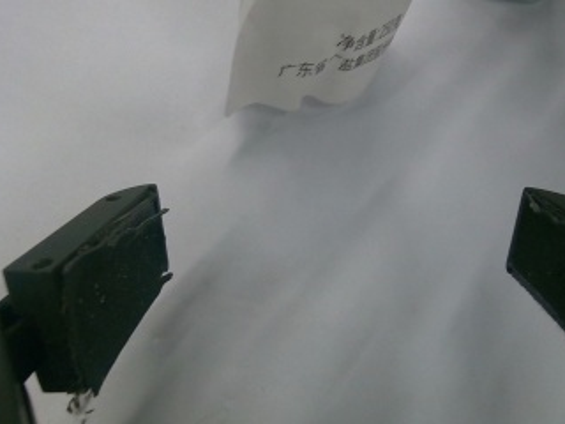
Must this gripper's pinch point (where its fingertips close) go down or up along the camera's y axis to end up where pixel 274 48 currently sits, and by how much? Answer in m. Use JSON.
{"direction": "up", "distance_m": 0.052}

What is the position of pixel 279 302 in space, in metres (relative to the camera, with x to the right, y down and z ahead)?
(-0.001, 0.029, 0.121)

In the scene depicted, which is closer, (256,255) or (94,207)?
(94,207)

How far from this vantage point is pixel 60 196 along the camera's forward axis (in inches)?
5.16

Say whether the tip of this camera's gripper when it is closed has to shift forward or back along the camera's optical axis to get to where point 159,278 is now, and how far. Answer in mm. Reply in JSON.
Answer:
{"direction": "back", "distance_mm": 20}

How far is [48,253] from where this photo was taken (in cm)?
6.4

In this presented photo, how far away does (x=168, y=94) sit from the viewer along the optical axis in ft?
0.49

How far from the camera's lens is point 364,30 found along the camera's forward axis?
0.12 meters

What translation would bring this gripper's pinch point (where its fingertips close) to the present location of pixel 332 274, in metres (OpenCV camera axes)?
(-0.002, 0.019, 0.016)

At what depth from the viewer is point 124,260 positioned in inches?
3.01

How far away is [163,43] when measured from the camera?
0.16 m

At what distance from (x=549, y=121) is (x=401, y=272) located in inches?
4.13

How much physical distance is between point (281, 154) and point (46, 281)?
3.79 inches

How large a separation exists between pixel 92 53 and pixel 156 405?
0.430 ft

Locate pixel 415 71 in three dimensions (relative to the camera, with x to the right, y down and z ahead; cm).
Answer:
(5.9, -6.3, 16.6)

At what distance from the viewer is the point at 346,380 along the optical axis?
113 millimetres

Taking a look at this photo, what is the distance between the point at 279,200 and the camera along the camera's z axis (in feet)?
0.45

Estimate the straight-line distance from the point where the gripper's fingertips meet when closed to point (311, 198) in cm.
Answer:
2.9

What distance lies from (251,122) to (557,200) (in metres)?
0.11

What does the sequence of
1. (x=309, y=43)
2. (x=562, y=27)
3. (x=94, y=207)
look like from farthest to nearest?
(x=562, y=27)
(x=309, y=43)
(x=94, y=207)

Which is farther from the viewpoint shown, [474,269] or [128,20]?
[128,20]

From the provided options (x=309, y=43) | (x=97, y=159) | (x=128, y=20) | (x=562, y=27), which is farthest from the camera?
(x=562, y=27)

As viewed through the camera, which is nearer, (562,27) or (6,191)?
(6,191)

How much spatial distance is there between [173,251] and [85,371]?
62 mm

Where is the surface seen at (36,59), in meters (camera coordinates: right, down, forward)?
(-0.093, -0.058, 0.153)

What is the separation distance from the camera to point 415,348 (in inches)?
4.63

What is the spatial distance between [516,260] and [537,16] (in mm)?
181
